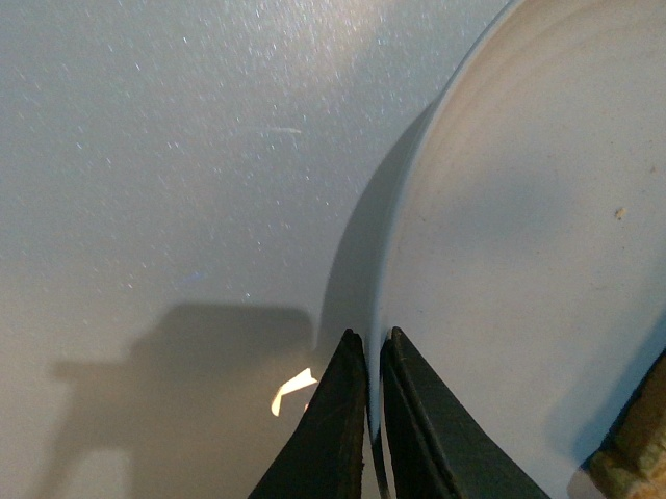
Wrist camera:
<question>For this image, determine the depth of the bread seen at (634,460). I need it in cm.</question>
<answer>12 centimetres</answer>
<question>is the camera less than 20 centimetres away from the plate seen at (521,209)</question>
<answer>yes</answer>
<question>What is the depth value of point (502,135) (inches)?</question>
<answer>4 inches</answer>
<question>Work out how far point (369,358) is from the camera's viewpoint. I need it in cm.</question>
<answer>9 centimetres</answer>
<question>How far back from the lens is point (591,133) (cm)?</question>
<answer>11 centimetres</answer>
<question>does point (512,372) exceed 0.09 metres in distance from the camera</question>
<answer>yes</answer>
